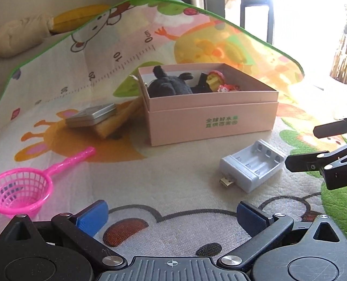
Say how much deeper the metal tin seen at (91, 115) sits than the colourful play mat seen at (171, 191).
About 2.9 inches.
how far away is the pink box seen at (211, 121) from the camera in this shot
About 10.6 inches.
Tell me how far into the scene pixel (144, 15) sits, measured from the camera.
About 21.2 inches.
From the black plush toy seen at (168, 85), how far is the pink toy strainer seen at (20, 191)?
About 9.1 inches.
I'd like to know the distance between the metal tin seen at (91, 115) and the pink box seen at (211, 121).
About 6.8 inches.
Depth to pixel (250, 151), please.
About 9.7 inches.
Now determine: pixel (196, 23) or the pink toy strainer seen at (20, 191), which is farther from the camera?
Pixel (196, 23).
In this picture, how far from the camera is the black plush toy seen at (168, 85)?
About 10.1 inches.
